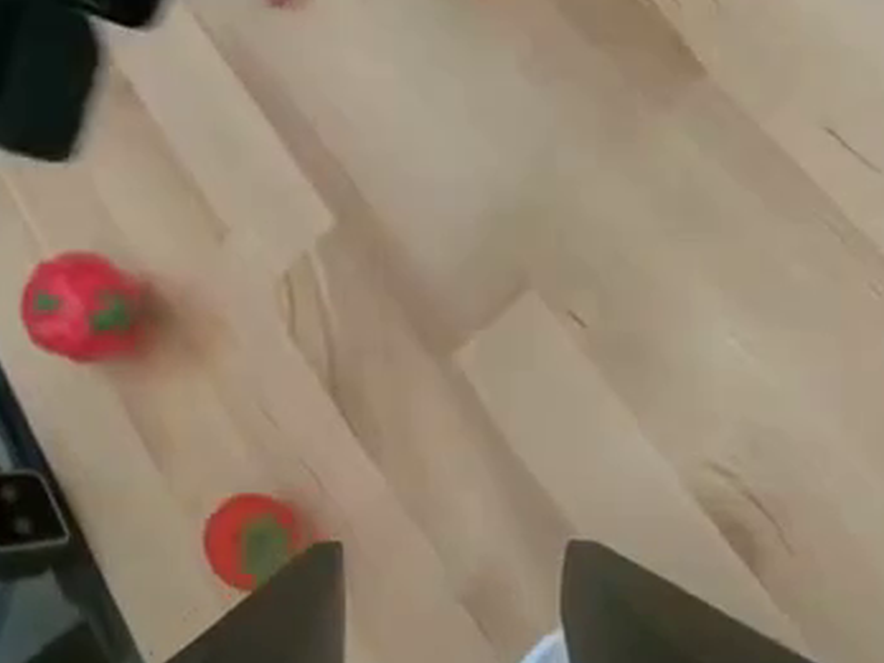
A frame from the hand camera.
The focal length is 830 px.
Does the end effector need a leftward or rightward shift to align with the red fruit at column 80, row 295? Reply in plain English. Compared with the jaws, the red fruit at column 80, row 295 is off to the left.
Guess how far the red fruit at column 80, row 295 is from the lens. Answer in centimeters. Reply in plain English. The red fruit at column 80, row 295 lies at roughly 35.7 centimeters from the camera.
